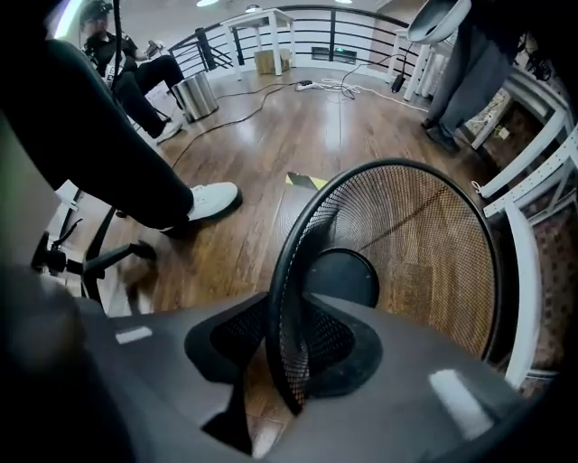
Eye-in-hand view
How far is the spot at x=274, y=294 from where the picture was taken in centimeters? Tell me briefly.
The camera is 8.7 cm from the spot at x=274, y=294.
